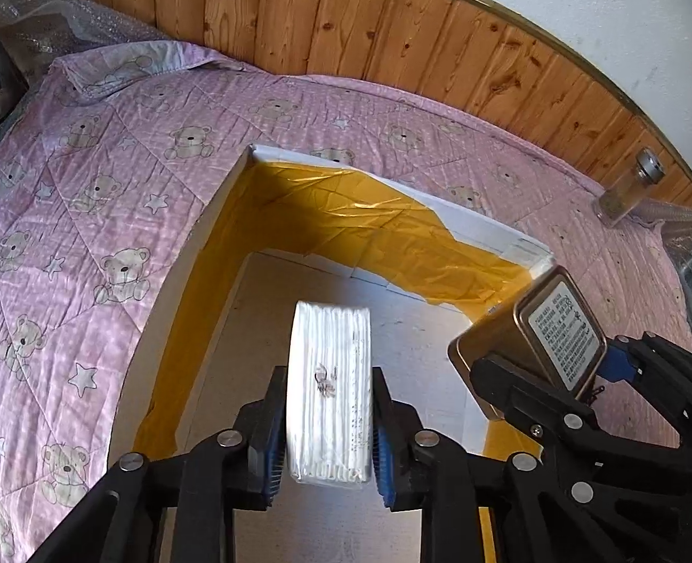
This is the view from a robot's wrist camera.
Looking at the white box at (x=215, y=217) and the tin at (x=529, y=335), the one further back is the white box.
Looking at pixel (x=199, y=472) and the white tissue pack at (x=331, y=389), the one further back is the white tissue pack at (x=331, y=389).
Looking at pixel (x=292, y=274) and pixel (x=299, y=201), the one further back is pixel (x=292, y=274).
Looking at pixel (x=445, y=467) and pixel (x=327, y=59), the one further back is pixel (x=327, y=59).
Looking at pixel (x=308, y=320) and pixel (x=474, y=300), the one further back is pixel (x=474, y=300).
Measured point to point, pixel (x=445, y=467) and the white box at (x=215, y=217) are 16.2 cm apart.
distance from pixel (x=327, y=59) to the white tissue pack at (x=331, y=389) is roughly 52.0 cm
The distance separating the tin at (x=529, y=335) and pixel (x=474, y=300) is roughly 17.7 cm.
